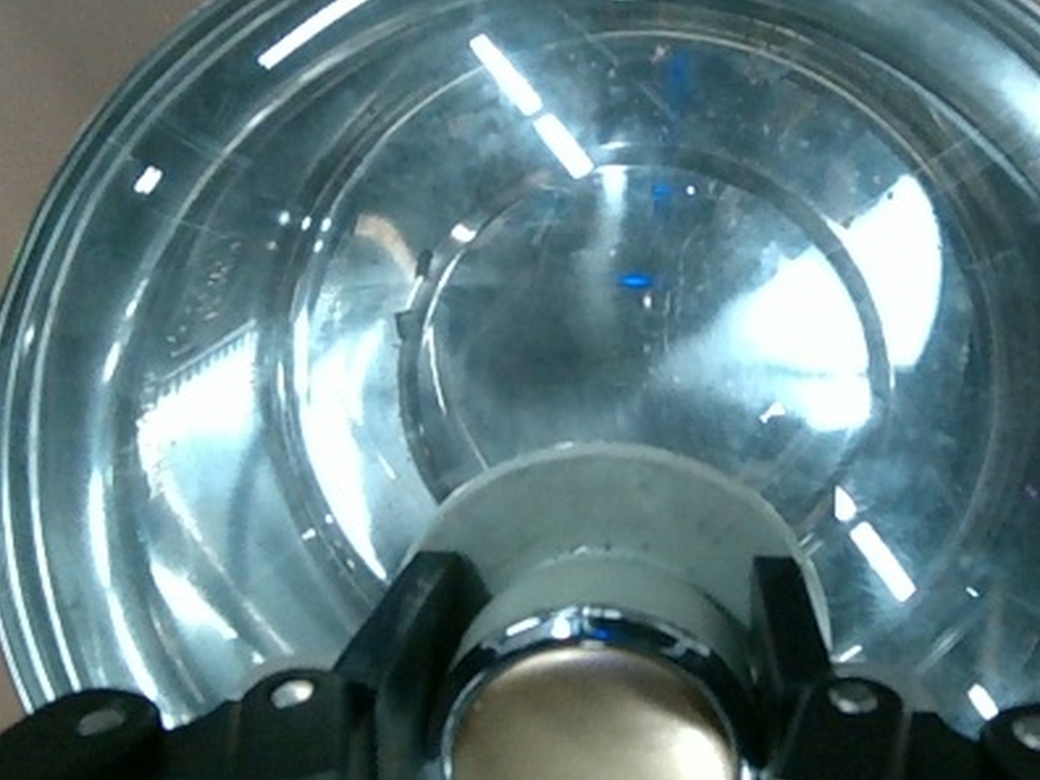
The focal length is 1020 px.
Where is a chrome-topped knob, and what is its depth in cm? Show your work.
Pixel: (594, 736)
Endpoints: (445, 761), (736, 761)
Apparent size = 736 - 445 = 291 px
Physical size: about 3.8 cm
Distance from the camera = focal length * physical size / apparent size = 1020 * 3.8 / 291 = 13.3 cm
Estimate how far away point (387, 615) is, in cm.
13.7
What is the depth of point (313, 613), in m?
0.219
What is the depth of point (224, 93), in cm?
18.3
